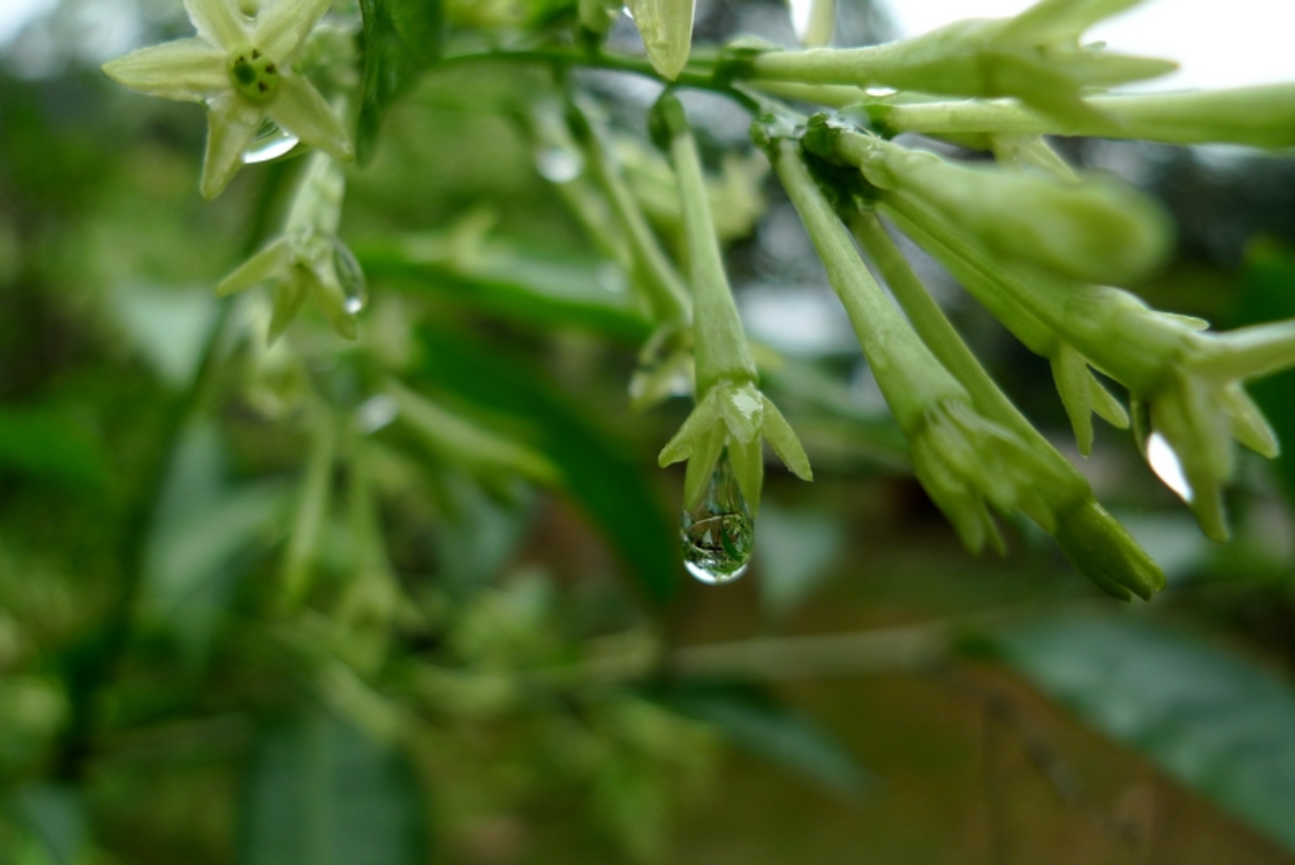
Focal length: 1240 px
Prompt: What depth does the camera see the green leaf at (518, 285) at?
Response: 12.7 centimeters

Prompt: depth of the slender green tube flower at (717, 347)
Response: 7.2 centimeters

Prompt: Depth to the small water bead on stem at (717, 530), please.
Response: 7.4 centimeters

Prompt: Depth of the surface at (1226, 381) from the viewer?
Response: 6.2 centimeters

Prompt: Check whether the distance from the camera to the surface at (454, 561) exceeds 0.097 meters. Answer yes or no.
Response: yes

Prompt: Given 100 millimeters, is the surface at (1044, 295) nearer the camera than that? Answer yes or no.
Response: yes

